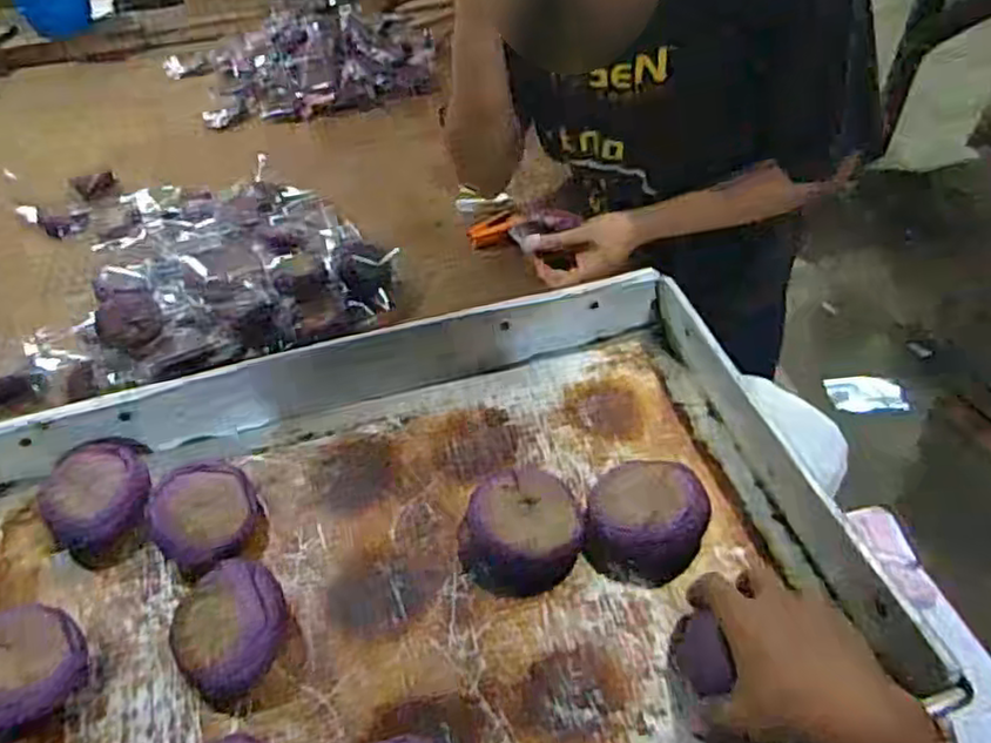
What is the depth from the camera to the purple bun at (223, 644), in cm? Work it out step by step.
Opposite edges: (278, 581), (186, 681)
Physical size across the line of sight ≈ 9.3 cm
Size in the image = √((278 − 186)² + (681 − 581)²) = 136 px
Focal length ≈ 780 px
Depth = focal length × physical size ÷ size in the image = 780 × 9.3 ÷ 136 = 53.3 cm
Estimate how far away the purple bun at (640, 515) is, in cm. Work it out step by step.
Opposite edges: (584, 520), (711, 520)
Physical size across the line of sight ≈ 9.1 cm
Size in the image = 711 − 584 = 127 px
Depth = focal length × physical size ÷ size in the image = 780 × 9.1 ÷ 127 = 55.9 cm
